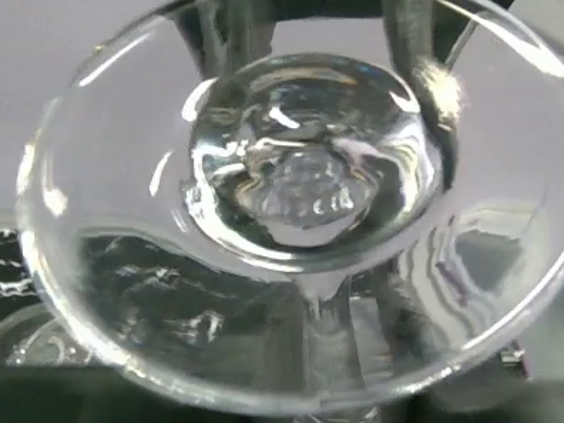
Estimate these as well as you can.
depth at the point at 54,14 - 66.8 cm
depth at the point at 560,29 - 29.4 cm
depth at the point at 349,84 - 8.7 cm
depth at the point at 36,16 - 66.9 cm
depth at the point at 385,265 - 7.5 cm
depth at the point at 167,96 - 8.5 cm
the point at 493,249 camera range - 7.1 cm
estimated 3D distance, the point at 385,265 to the point at 493,249 - 1.5 cm
